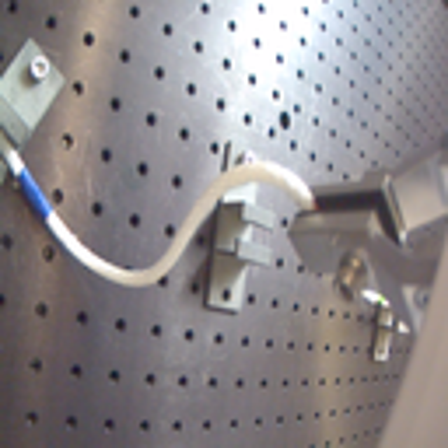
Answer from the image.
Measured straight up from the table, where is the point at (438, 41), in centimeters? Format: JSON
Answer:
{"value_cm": 0.0}
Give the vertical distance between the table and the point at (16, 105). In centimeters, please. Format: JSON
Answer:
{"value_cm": 2.0}
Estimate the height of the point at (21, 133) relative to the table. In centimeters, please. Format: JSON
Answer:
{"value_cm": 1.8}
